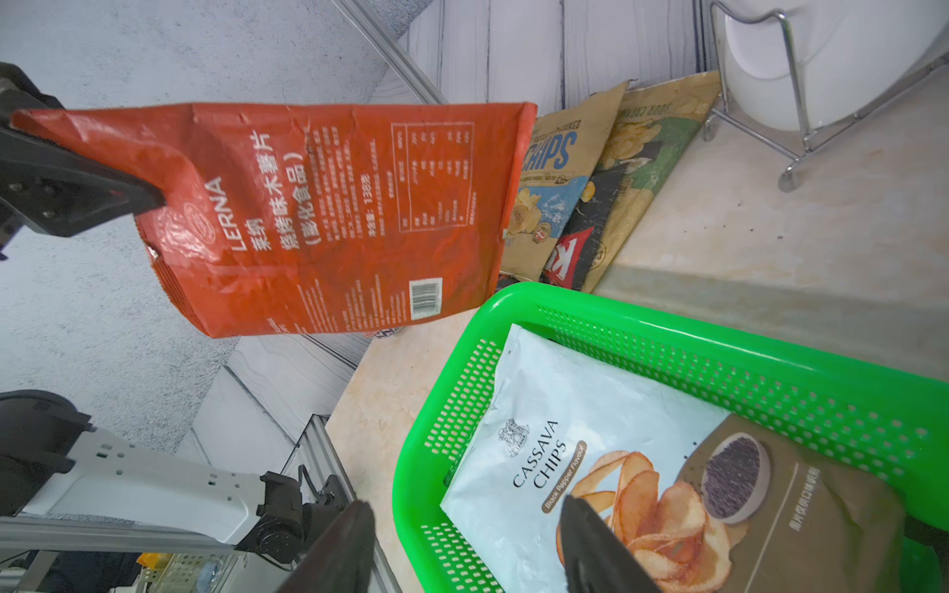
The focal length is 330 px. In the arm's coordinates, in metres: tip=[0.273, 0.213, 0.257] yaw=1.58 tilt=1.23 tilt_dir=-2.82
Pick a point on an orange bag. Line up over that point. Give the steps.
Orange bag: at (331, 221)
Going straight down, the gripper lands at: (663, 549)
Gap right in the picture ≈ -0.083 m
Gap up in the picture ≈ 0.152 m
Picture right, in the arm's axes = (cos(yaw), sin(yaw)) = (cos(1.58), sin(1.58)) = (-0.009, 1.000)
Picture up, in the arm's axes = (-sin(yaw), cos(yaw)) = (-1.000, -0.009)
Move = gap right · picture right + gap up · picture up = -0.083 · (-0.009, 1.000) + 0.152 · (-1.000, -0.009) = (-0.151, -0.084) m
Goal = tip + move = (0.273, 0.213) + (-0.151, -0.084) = (0.122, 0.129) m
Length of the move = √((-0.151)² + (-0.084)²) = 0.173 m
Lined up to begin with (within 0.02 m)? 0.173 ≥ 0.02, so no
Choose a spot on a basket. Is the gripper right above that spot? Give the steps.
Basket: at (858, 410)
Going straight down, the gripper lands at: (663, 549)
Gap right in the picture ≈ 0.110 m
Gap up in the picture ≈ 0.047 m
Picture right, in the arm's axes = (cos(yaw), sin(yaw)) = (cos(1.58), sin(1.58)) = (-0.009, 1.000)
Picture up, in the arm's axes = (-sin(yaw), cos(yaw)) = (-1.000, -0.009)
Move = gap right · picture right + gap up · picture up = 0.110 · (-0.009, 1.000) + 0.047 · (-1.000, -0.009) = (-0.048, 0.110) m
Goal = tip + move = (0.273, 0.213) + (-0.048, 0.110) = (0.225, 0.323) m
Length of the move = √((-0.048)² + 0.110²) = 0.120 m
Lined up (within 0.02 m)? 0.120 ≥ 0.02, so no
